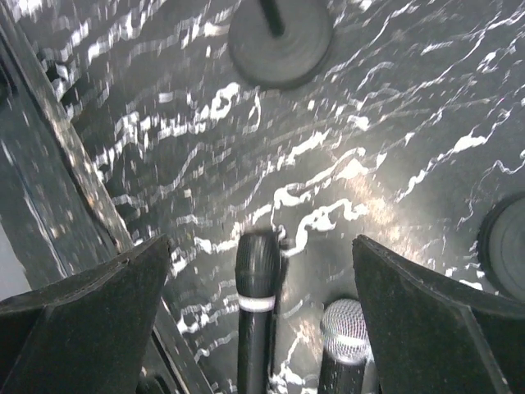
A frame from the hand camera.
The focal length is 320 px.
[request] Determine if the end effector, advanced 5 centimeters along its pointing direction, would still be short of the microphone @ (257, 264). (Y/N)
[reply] Y
